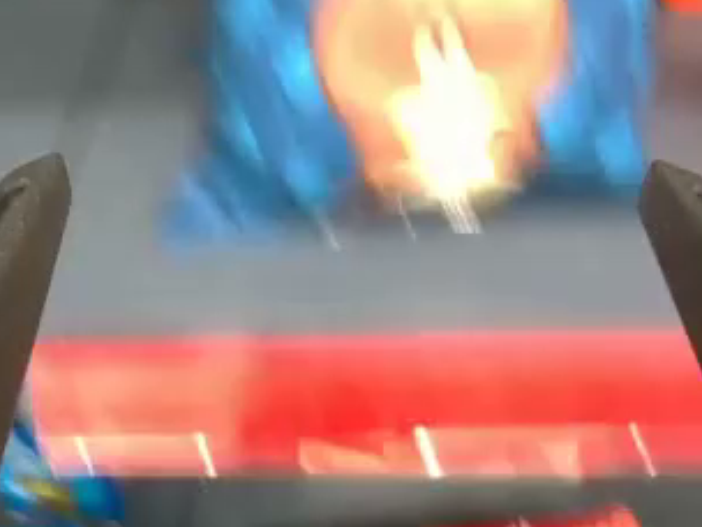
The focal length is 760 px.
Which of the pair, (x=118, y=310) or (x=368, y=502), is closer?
(x=118, y=310)

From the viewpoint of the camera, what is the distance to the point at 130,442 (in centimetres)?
26.2

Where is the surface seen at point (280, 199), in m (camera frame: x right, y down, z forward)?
(-0.026, -0.023, 0.273)

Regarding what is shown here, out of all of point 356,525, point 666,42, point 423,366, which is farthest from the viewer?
point 356,525

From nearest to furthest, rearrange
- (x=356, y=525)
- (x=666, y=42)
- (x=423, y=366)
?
(x=423, y=366), (x=666, y=42), (x=356, y=525)

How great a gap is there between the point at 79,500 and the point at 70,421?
0.32 metres

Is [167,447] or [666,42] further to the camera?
[666,42]

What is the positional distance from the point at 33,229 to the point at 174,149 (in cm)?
22.4

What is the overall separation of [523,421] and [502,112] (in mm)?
105

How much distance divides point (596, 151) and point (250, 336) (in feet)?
0.45

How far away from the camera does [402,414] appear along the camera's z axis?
26.2cm

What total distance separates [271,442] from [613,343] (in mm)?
119

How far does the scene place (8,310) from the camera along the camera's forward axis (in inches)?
3.79

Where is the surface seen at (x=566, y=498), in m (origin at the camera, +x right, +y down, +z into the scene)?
(0.161, 0.175, 0.592)

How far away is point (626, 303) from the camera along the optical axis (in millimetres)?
265

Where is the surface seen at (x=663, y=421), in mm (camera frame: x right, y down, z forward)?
(104, 53, 264)

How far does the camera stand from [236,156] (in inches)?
10.72

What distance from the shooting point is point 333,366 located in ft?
0.82

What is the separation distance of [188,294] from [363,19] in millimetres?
111

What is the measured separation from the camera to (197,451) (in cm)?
26.5

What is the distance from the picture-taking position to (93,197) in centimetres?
30.0

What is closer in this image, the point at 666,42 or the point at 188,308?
the point at 188,308

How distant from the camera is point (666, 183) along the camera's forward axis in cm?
11.9
